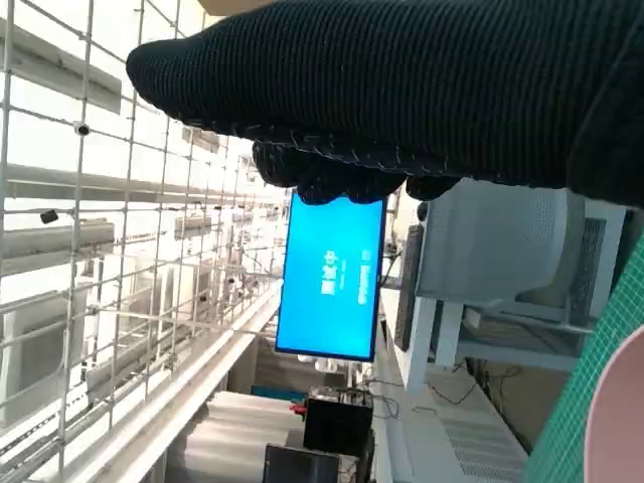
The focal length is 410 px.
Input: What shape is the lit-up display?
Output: A rectangle
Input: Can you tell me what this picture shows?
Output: It is a sideways view of an indoor workspace with a lit blue screen, a white wire grid on one side, and a dark ribbed fabric item close to the camera.
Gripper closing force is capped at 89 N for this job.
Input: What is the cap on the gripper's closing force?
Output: The gripper's closing force is capped at 89 N.
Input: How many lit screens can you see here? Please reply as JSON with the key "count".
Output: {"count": 1}
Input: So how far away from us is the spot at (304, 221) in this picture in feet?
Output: 4.7
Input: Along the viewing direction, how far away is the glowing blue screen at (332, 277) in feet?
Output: 4.6
